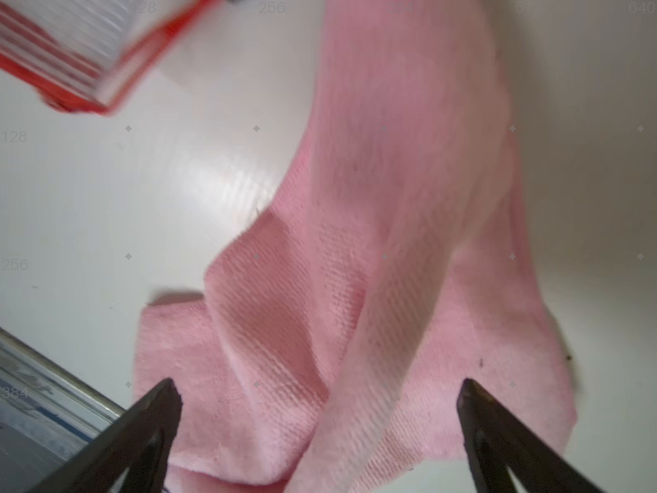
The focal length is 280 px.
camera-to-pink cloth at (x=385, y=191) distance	10.6 cm
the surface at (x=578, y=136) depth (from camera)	10.3 cm
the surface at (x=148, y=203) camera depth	13.5 cm
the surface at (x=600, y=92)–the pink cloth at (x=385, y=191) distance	7.5 cm
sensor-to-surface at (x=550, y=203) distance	11.2 cm
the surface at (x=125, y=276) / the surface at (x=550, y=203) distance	21.4 cm
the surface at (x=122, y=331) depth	17.7 cm
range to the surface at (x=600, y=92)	9.7 cm
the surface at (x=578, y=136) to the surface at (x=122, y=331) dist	25.5 cm
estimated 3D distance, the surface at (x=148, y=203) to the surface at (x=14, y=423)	31.9 cm
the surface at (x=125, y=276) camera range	15.6 cm
